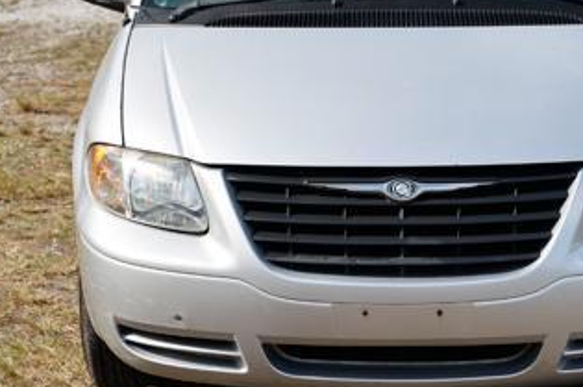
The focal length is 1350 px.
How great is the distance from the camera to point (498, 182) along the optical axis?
11.1ft

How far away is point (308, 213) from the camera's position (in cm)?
340

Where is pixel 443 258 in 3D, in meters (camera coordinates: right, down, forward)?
(0.38, 0.16, 3.38)

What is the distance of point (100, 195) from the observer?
3.70 meters

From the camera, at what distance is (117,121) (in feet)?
12.3

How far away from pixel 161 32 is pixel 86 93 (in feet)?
16.1

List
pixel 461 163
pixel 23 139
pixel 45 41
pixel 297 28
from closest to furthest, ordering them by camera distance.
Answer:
pixel 461 163, pixel 297 28, pixel 23 139, pixel 45 41

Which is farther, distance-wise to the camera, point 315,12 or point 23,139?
point 23,139

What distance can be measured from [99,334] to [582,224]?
1.35 meters

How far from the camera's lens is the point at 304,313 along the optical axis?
337cm

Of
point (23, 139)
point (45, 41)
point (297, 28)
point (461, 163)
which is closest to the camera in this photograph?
point (461, 163)

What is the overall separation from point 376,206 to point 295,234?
8.5 inches

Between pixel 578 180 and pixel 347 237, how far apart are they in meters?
0.61

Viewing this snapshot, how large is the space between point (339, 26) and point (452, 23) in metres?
0.34

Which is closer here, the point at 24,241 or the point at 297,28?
the point at 297,28

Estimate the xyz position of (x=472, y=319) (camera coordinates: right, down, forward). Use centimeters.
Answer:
(45, 31, 335)

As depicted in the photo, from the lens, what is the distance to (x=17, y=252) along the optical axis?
5644 mm

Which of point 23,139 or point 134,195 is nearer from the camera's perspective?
point 134,195

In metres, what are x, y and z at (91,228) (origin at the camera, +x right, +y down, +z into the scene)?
(-0.53, 0.09, 3.66)

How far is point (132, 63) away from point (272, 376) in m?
1.07

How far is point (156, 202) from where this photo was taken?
3562mm

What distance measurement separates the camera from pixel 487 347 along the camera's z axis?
346 centimetres

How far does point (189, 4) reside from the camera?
4.36m
